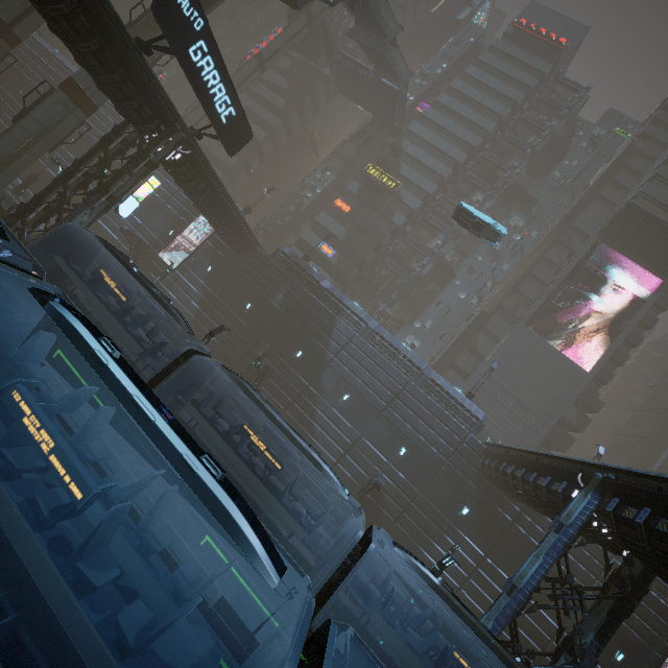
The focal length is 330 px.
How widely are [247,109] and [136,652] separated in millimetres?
62425

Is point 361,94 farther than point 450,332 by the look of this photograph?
Yes

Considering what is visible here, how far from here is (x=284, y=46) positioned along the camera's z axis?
43.4m

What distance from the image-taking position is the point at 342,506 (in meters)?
25.8

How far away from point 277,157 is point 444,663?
60.1 meters

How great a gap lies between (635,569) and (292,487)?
43.4 ft

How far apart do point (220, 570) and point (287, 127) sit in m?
59.6

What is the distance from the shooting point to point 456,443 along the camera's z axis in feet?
85.0

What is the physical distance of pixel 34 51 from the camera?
42.7 meters

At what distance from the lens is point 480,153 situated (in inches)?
1722

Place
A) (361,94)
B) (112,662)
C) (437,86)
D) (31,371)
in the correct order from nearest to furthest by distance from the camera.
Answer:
(112,662), (31,371), (361,94), (437,86)

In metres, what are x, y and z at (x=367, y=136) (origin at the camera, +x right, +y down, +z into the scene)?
(4.81, -28.05, 47.38)

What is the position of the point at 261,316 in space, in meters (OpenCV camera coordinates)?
(-6.60, -1.57, 30.38)

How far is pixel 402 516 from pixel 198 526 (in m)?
19.4

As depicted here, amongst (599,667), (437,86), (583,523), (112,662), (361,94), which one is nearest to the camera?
(112,662)

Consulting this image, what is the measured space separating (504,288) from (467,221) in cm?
3838

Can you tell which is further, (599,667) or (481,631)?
(599,667)

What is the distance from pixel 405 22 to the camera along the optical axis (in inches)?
2192

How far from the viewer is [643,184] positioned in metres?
40.1

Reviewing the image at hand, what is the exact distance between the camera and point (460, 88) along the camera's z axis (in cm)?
4578

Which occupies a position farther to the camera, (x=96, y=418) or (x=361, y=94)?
(x=361, y=94)

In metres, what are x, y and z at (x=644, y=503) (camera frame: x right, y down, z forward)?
(9.89, 5.40, 10.63)

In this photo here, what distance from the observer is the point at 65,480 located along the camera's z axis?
410 centimetres
